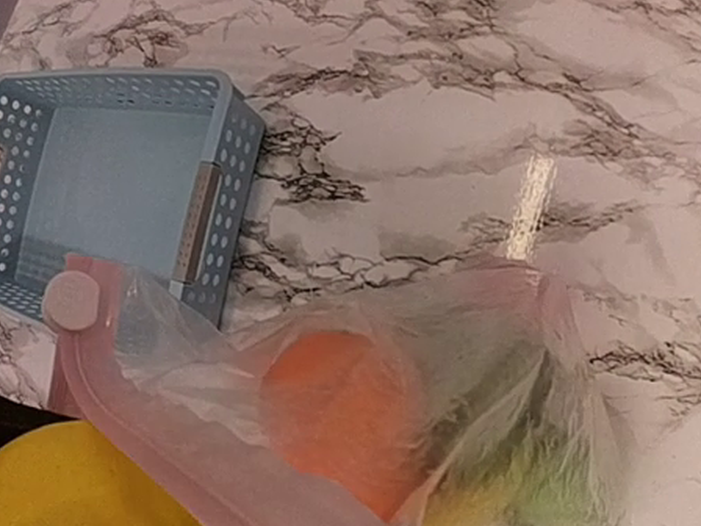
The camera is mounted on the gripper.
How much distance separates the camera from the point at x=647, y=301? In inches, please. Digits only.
12.9
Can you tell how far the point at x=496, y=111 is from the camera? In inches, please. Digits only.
14.6
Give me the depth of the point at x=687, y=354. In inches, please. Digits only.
12.5
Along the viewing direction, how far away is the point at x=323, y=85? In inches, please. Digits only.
16.3
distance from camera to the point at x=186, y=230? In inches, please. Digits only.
13.3
